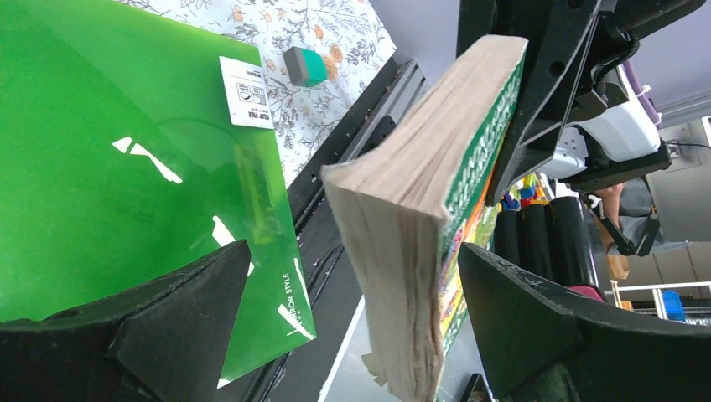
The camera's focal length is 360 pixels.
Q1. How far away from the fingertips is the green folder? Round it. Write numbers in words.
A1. twenty-one centimetres

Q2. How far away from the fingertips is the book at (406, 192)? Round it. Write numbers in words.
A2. five centimetres

